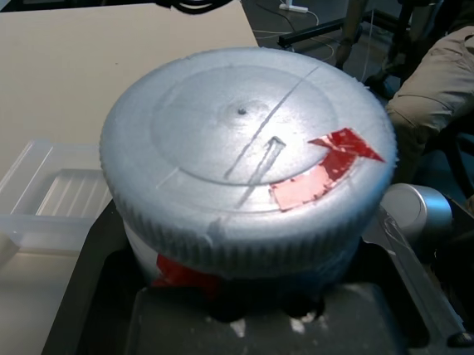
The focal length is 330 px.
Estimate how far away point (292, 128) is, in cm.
6.8
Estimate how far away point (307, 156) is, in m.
0.063
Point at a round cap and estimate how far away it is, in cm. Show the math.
Pixel: (248, 158)
Opposite edges: (101, 162), (394, 162)
Size in pixels = 394 - 101 = 293 px
True size ≈ 5.9 cm
Distance from the camera = focal length * true size / size in pixels = 330 * 5.9 / 293 = 6.6 cm
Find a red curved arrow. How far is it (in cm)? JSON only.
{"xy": [307, 187], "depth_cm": 5.9}
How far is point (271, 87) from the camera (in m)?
0.076
